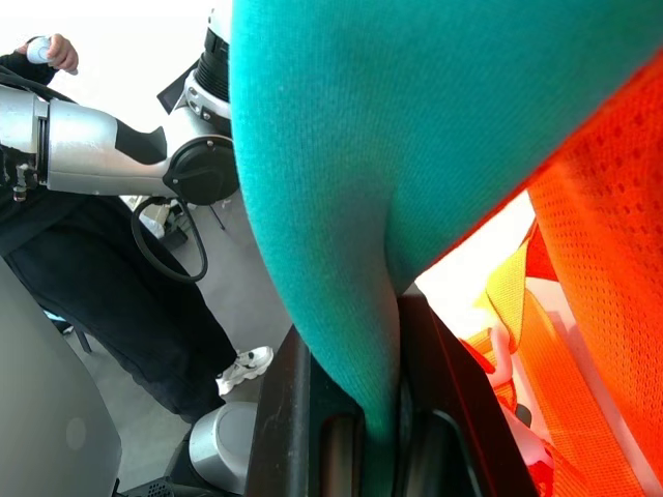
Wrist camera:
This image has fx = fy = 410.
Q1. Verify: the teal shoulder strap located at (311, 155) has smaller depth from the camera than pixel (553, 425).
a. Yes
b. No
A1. a. Yes

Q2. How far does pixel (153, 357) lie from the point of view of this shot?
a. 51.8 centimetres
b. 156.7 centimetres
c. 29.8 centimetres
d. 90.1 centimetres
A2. d. 90.1 centimetres

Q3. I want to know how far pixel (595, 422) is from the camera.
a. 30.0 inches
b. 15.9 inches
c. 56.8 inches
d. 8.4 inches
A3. d. 8.4 inches

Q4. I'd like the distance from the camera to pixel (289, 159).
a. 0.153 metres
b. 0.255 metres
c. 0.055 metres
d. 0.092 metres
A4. c. 0.055 metres

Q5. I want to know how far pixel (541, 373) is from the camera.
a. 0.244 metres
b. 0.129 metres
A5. a. 0.244 metres

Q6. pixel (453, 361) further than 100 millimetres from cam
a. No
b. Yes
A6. a. No

